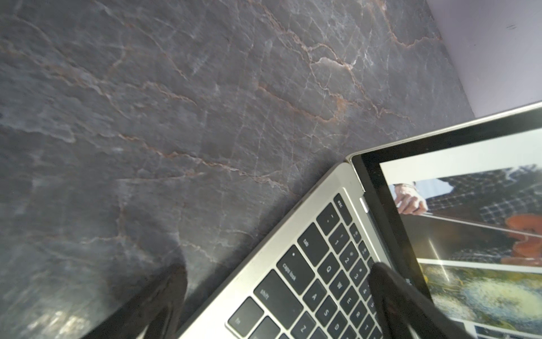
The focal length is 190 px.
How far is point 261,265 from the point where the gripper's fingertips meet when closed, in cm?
1.6

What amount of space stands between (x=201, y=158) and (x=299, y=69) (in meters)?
0.082

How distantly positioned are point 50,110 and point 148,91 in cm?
3.4

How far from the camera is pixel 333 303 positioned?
138 millimetres

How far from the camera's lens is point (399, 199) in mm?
137

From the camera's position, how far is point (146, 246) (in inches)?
3.55

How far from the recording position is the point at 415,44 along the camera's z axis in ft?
0.602

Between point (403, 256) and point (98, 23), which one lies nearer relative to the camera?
point (98, 23)

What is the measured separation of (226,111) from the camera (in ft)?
0.341

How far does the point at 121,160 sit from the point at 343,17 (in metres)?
0.165

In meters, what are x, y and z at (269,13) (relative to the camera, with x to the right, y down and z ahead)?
(-0.002, -0.085, 0.112)

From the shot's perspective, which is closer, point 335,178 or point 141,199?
point 141,199

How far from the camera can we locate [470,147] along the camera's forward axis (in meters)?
0.103

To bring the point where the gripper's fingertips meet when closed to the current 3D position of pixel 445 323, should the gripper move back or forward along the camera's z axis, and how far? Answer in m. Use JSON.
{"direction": "back", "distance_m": 0.041}

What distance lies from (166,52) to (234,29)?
0.124 ft

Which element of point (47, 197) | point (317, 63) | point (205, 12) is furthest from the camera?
point (317, 63)

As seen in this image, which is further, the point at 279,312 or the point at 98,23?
the point at 279,312

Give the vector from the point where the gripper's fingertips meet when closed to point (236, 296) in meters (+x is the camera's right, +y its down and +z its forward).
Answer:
(-0.020, 0.015, 0.008)

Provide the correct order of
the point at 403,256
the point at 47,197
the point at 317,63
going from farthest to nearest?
1. the point at 403,256
2. the point at 317,63
3. the point at 47,197

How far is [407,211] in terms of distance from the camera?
0.138 metres

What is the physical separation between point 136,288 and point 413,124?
0.246 m

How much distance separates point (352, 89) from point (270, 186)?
0.096 meters

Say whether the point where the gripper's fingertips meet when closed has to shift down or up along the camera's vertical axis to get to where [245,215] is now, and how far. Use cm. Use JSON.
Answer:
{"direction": "up", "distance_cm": 2.4}

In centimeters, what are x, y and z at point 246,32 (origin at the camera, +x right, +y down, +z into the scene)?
(-1.5, -7.1, 10.7)

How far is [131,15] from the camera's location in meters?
0.083

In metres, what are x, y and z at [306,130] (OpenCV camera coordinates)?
(0.023, -0.023, 0.130)

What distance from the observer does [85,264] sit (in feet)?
0.265
